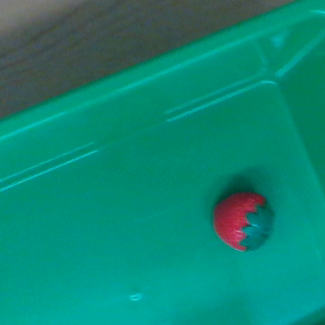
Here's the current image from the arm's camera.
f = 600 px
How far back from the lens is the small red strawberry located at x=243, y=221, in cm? Maybe 29.4 cm.
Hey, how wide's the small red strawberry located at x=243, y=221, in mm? It's about 29 mm across.
